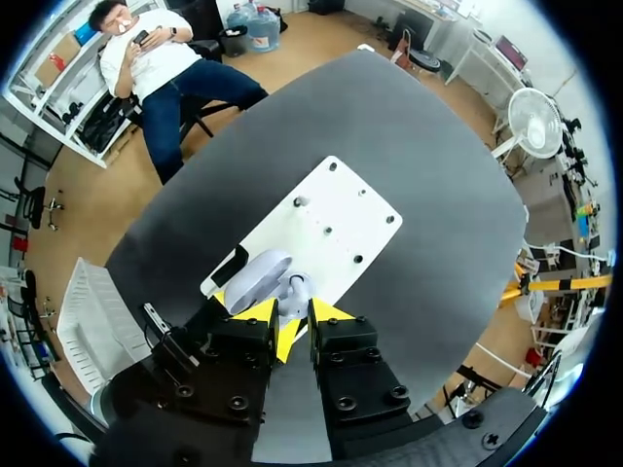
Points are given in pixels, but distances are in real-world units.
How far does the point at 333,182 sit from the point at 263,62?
5.502ft

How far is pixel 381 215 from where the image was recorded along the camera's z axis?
0.301 meters

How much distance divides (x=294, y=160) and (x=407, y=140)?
0.224 m

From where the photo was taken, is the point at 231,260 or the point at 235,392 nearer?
the point at 235,392

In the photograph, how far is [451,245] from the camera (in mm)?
299

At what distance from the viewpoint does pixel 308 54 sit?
1.319 metres

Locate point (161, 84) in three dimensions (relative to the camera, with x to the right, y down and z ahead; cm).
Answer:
(-63.6, -65.4, 60.8)

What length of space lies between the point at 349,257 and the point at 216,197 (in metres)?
0.229

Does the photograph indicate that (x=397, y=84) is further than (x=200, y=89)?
No

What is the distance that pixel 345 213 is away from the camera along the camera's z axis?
0.302 m

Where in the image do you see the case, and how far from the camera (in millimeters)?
(255,277), 119 millimeters

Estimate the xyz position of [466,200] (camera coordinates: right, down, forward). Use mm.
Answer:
(336, -52, 314)

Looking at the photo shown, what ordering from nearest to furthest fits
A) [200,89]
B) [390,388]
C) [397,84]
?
[390,388]
[397,84]
[200,89]

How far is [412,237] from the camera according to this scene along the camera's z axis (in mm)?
301

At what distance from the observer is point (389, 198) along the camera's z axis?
313 mm

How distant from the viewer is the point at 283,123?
33.9 centimetres

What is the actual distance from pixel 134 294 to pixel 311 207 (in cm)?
36.8

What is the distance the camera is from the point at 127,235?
0.994 feet

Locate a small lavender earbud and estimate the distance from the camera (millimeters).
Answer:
(297, 287), 119 millimeters
